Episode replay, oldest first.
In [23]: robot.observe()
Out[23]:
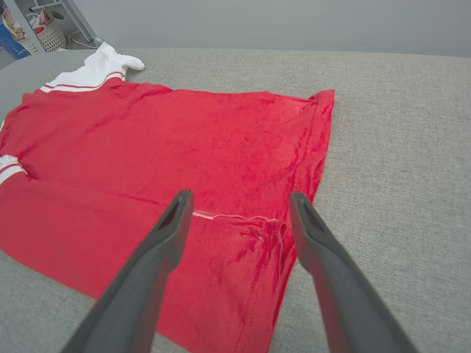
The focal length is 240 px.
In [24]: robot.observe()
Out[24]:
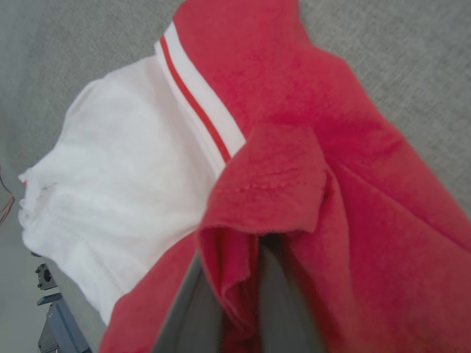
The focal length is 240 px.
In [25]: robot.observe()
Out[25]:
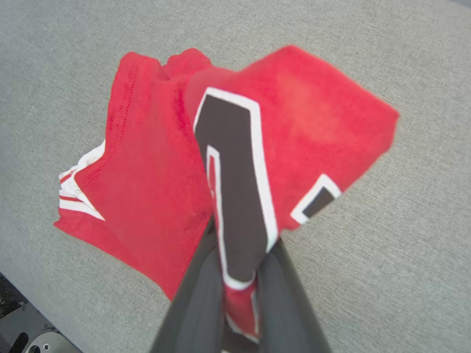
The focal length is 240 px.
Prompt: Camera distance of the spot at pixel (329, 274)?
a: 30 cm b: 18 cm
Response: b: 18 cm

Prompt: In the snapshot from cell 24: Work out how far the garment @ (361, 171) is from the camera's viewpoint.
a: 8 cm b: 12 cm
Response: a: 8 cm

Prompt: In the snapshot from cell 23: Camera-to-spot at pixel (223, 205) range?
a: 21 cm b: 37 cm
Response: a: 21 cm

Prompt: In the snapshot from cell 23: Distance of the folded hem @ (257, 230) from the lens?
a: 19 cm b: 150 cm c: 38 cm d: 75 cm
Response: a: 19 cm

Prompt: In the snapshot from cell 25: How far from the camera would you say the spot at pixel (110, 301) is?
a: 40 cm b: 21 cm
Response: b: 21 cm

